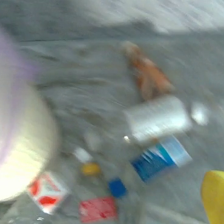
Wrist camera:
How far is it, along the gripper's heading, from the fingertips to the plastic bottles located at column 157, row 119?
0.290 m
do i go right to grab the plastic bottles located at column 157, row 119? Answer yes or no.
yes
